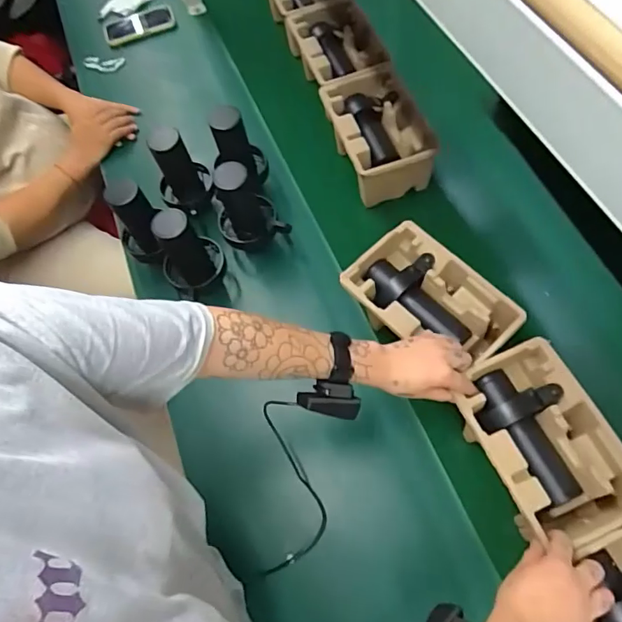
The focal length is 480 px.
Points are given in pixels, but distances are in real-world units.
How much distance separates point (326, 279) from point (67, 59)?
1.24 metres

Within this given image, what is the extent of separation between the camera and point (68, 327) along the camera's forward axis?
335 millimetres

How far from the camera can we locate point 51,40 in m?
1.44

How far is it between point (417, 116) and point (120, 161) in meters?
0.58

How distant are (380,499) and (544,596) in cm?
23.4

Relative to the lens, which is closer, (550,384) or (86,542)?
(86,542)

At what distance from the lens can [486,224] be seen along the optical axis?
0.97m

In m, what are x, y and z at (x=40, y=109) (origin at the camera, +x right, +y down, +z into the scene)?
(-0.545, -0.407, 0.972)

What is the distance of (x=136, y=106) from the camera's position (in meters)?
1.02

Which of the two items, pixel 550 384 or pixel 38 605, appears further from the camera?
pixel 550 384

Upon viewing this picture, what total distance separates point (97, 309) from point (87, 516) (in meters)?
0.16

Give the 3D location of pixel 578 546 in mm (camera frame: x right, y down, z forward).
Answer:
(293, 258, 528)

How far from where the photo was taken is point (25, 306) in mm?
318

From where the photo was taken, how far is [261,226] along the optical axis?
2.737ft

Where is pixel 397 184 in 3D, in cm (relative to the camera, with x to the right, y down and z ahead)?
(14.9, -21.7, 82.8)

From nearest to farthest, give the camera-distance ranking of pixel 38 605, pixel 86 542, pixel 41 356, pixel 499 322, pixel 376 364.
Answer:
pixel 38 605, pixel 86 542, pixel 41 356, pixel 376 364, pixel 499 322

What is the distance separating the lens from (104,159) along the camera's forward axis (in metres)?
0.96

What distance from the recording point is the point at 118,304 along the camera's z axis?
390 millimetres

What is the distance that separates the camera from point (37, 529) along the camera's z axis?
23.2 cm

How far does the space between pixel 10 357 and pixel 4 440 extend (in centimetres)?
5.8

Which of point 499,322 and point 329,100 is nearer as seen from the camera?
point 499,322

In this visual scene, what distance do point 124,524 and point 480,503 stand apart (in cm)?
53.4

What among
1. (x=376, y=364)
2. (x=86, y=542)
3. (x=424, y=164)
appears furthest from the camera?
(x=424, y=164)
